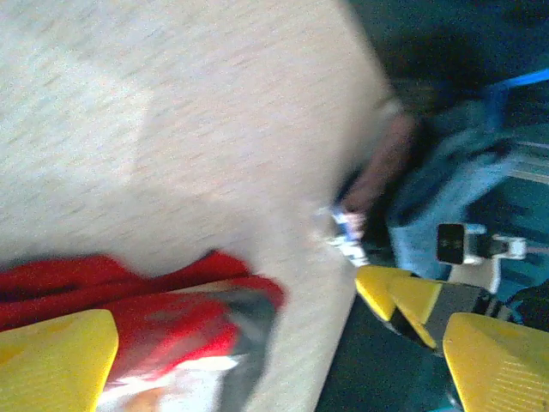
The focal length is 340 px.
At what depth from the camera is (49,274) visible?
0.170 meters

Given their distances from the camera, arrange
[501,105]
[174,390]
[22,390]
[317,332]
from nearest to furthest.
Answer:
[22,390] < [174,390] < [501,105] < [317,332]

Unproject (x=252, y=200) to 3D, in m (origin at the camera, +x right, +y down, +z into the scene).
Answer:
(-0.021, -0.005, 0.316)

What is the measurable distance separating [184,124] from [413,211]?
29.1cm

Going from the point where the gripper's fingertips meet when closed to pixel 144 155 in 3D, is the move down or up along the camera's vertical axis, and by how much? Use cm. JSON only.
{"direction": "up", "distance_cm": 6.5}

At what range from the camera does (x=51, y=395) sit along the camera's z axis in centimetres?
6.9

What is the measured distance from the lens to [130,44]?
179 mm

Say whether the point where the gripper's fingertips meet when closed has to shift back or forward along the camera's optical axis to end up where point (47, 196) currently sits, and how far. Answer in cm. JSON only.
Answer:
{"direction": "forward", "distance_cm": 7.5}

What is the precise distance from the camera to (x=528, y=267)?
2.021 ft

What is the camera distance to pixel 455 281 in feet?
1.087

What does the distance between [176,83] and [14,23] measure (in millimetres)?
85

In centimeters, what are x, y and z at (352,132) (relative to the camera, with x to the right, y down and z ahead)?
(10.9, -10.1, 46.2)

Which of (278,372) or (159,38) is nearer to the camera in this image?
(159,38)

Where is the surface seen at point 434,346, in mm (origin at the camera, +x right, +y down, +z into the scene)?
(127, 112, 262)

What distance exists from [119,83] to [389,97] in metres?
0.439

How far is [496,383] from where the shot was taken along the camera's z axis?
0.073 metres

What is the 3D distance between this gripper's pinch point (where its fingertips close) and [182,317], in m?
0.112

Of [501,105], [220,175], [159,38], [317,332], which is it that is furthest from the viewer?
[317,332]

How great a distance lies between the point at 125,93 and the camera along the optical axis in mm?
185

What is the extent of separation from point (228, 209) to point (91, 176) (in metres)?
0.124

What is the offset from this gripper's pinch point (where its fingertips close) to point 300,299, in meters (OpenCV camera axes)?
(0.037, 0.104, 0.396)

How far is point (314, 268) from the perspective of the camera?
1.628 ft

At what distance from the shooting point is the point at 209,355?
20.3 centimetres

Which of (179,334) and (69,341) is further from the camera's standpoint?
(179,334)

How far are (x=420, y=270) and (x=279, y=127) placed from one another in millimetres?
289

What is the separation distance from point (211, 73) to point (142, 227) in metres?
0.115
